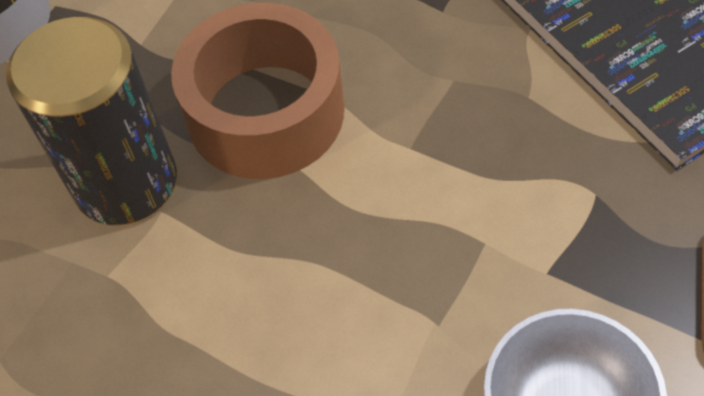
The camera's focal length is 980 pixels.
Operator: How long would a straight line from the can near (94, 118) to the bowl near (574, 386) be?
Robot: A string stretched from the can near (94, 118) to the bowl near (574, 386) would measure 294 millimetres.
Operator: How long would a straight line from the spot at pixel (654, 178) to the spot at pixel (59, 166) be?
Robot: A string stretched from the spot at pixel (654, 178) to the spot at pixel (59, 166) would measure 355 millimetres.
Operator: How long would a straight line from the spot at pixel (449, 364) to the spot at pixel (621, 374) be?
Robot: A string stretched from the spot at pixel (449, 364) to the spot at pixel (621, 374) would measure 93 millimetres.
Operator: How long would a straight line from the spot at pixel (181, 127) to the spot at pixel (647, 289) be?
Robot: A string stretched from the spot at pixel (181, 127) to the spot at pixel (647, 289) would measure 310 millimetres.
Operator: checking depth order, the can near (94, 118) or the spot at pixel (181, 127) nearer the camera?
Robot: For the can near (94, 118) versus the spot at pixel (181, 127), closer to the camera is the can near (94, 118).
